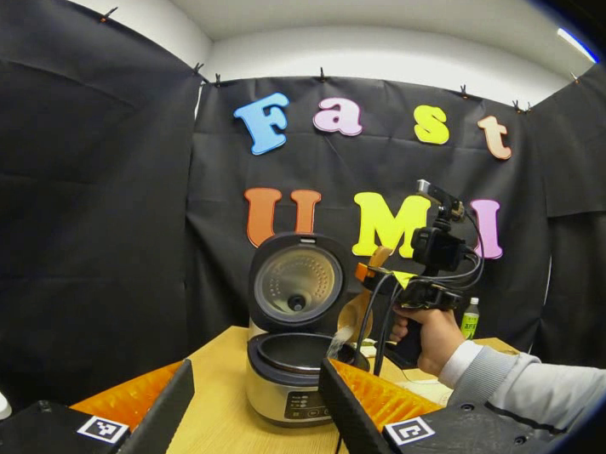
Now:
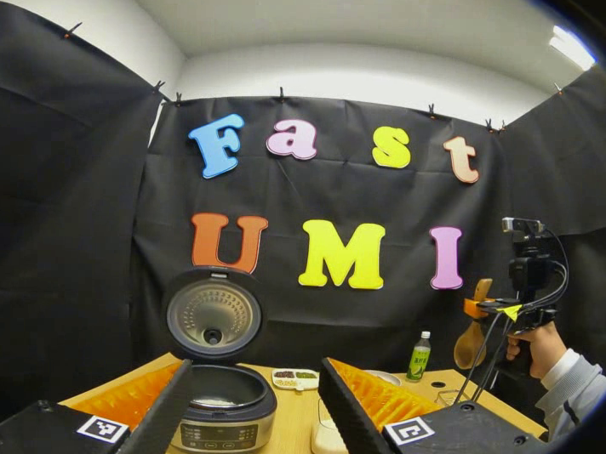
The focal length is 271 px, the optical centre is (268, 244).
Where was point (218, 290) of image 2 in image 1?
[305, 256]
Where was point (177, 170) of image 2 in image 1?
[225, 148]
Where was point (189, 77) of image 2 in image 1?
[220, 60]
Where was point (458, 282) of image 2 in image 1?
[498, 252]
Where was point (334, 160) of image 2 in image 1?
[379, 136]
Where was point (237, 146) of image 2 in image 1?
[284, 124]
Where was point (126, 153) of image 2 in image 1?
[172, 132]
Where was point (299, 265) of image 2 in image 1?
[352, 236]
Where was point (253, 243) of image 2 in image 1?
[307, 216]
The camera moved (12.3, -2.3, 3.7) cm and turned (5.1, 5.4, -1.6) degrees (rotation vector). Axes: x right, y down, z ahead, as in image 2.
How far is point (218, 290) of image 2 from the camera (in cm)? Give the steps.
Match in image 1: (305, 256)
Lens distortion: too large to triangulate
Estimated depth ~ 52.3 cm
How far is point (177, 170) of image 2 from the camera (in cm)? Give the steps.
Match in image 1: (225, 148)
Lens distortion: too large to triangulate
Estimated depth ~ 118.3 cm
